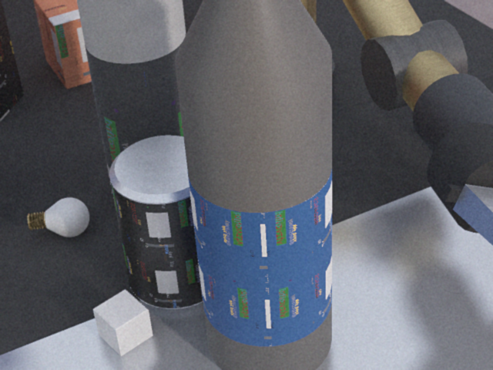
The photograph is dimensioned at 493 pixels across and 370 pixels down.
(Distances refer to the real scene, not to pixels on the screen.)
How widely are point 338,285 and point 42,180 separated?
28.4 centimetres

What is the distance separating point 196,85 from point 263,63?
0.130 ft

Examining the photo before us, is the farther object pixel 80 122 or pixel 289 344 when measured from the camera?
pixel 80 122

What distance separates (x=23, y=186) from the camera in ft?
2.767

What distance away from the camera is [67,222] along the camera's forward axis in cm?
76.9

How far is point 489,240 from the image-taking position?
59.0 centimetres

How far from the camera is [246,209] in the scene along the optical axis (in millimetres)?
562

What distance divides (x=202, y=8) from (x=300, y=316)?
21.4cm

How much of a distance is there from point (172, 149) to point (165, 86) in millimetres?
61

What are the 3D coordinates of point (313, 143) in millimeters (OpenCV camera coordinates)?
(38, -23, 548)

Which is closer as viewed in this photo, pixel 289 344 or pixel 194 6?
pixel 289 344

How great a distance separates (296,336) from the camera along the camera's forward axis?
63.5 cm

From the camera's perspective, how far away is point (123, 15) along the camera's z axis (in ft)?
2.238

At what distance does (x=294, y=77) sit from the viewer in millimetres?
516

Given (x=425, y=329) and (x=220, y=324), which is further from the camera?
(x=425, y=329)

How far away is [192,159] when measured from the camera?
566mm

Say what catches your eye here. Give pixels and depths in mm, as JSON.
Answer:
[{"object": "can", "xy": [157, 222], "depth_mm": 661}]

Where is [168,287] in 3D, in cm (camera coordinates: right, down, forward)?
(-5.6, 7.4, 70.1)
